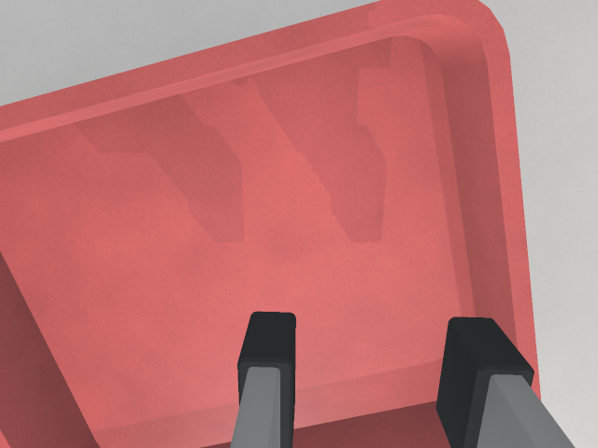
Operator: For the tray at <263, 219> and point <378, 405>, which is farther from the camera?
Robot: That's point <378, 405>.
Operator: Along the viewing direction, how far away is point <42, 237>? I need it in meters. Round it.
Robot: It's about 0.13 m away.
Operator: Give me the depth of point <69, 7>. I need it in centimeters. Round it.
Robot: I'd say 11 cm.
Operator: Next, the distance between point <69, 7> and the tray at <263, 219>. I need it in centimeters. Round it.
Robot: I'd say 8 cm.
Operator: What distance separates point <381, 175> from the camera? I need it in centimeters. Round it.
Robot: Point <381, 175> sits about 12 cm away.
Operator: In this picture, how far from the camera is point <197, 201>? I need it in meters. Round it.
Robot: The camera is 0.13 m from point <197, 201>.
